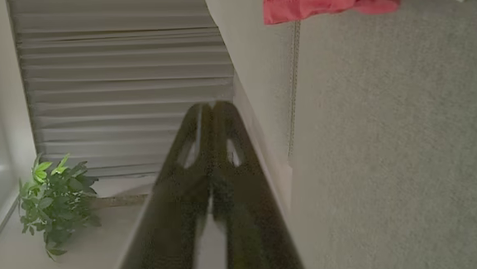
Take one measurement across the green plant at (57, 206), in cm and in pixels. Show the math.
Physical span ≈ 58.9 cm
Edge pixels: (20, 209), (92, 204)
Apparent span = √((92 - 20)² + (209 - 204)²) = 72 px
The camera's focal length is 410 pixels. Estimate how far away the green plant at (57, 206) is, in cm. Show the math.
Depth = focal length · physical span / apparent span = 410 · 58.9 / 72 = 335.4 cm
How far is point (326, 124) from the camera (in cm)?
30.9
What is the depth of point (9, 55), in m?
3.83
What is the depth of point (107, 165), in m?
4.34
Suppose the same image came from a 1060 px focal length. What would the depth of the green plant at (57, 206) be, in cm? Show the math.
Depth = focal length · physical span / apparent span = 1060 · 58.9 / 72 = 867.1 cm
